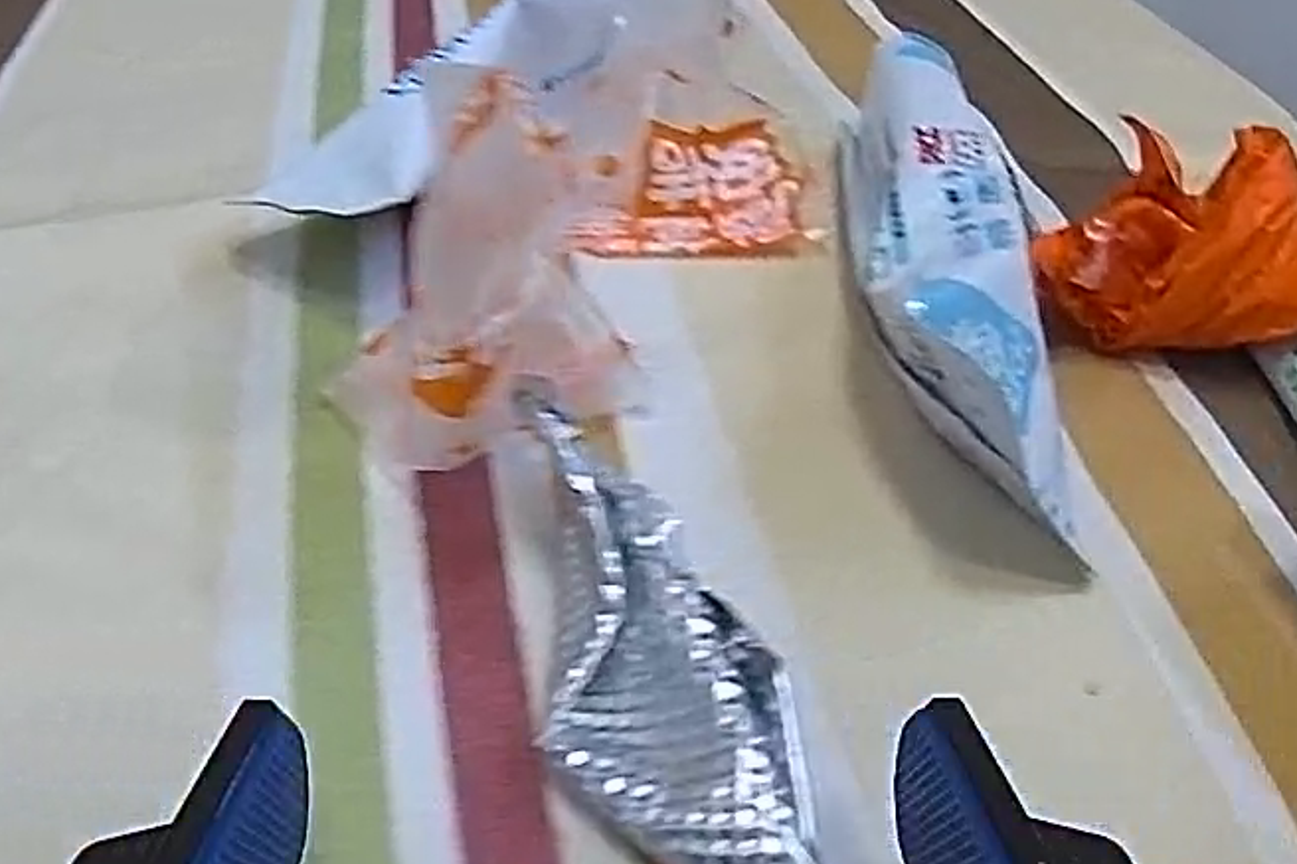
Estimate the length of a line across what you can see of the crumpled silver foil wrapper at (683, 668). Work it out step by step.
True span ≈ 2.9 cm
Opposite edges: (545, 695), (772, 651)
Span in the image = √((772 − 545)² + (695 − 651)²) = 231 px
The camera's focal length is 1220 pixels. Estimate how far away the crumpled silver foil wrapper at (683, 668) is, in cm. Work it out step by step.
Depth = focal length × true span / span in the image = 1220 × 2.9 / 231 = 15.3 cm
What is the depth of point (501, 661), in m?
0.165
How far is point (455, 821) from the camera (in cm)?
14.6
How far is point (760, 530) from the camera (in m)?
0.183
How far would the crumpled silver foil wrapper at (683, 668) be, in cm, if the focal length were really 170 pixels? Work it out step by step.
Depth = focal length × true span / span in the image = 170 × 2.9 / 231 = 2.1 cm
